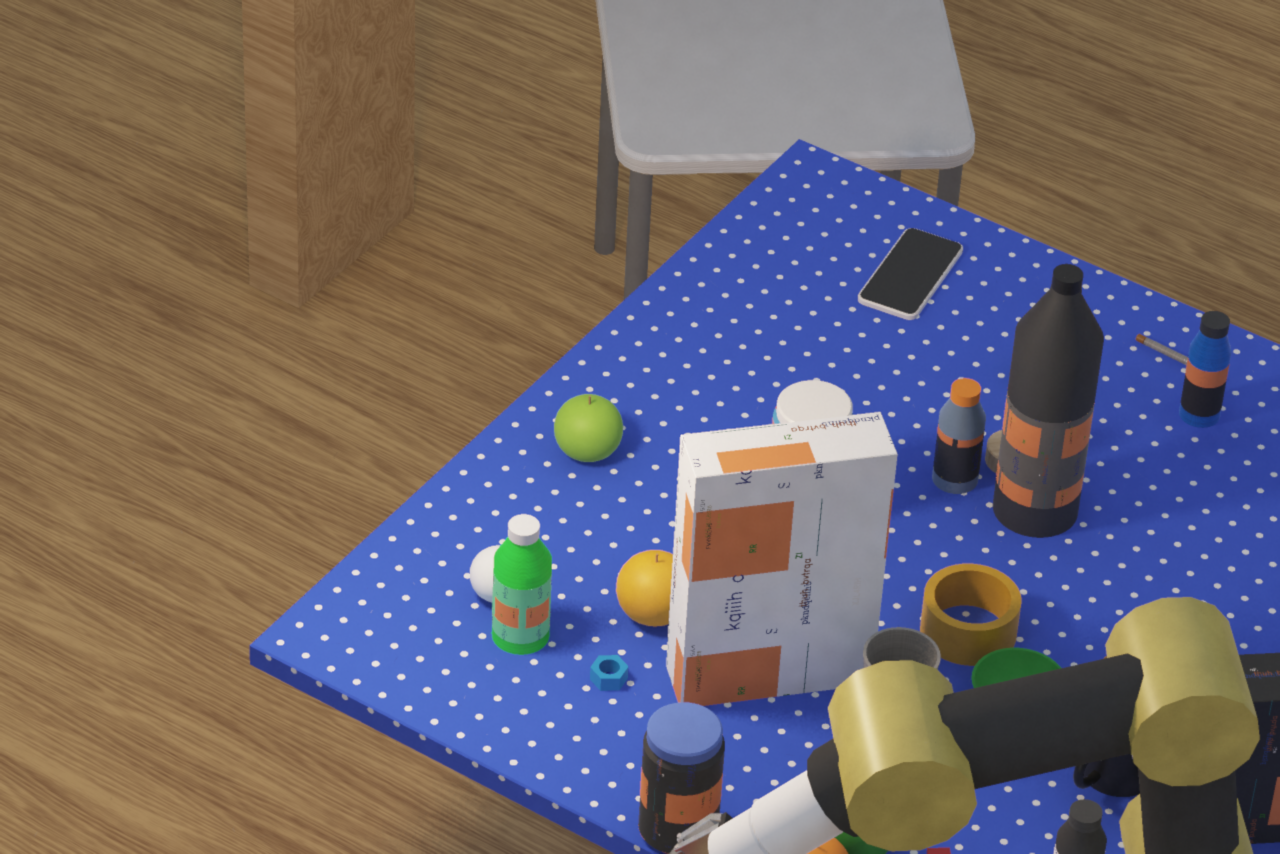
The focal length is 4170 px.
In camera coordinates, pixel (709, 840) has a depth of 360 centimetres.
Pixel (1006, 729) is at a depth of 349 centimetres.
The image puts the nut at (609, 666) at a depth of 407 centimetres.
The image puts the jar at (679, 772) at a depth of 381 centimetres.
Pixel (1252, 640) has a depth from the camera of 414 centimetres.
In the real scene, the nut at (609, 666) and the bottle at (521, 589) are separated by 12 centimetres, point to point.
